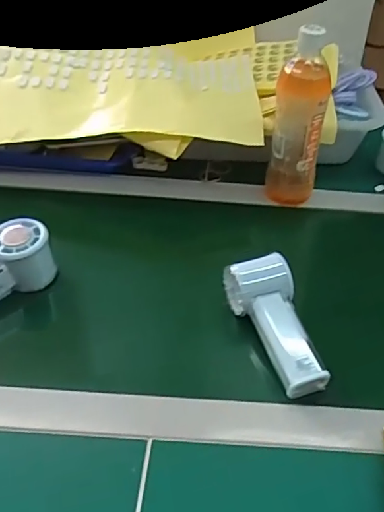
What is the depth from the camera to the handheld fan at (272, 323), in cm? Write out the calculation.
Opposite edges: (249, 259), (300, 396)
Actual size parallel to the image plane ≈ 14.3 cm
Size in the image = sqrt((300 - 249)^2 + (396 - 259)^2) = 146 px
Focal length ≈ 510 px
Depth = focal length * actual size / size in the image = 510 * 14.3 / 146 = 50.0 cm
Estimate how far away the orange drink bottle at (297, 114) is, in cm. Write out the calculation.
Opposite edges: (311, 25), (289, 204)
Actual size parallel to the image plane ≈ 22.5 cm
Size in the image = sqrt((311 - 289)^2 + (204 - 25)^2) = 180 px
Depth = focal length * actual size / size in the image = 510 * 22.5 / 180 = 63.8 cm
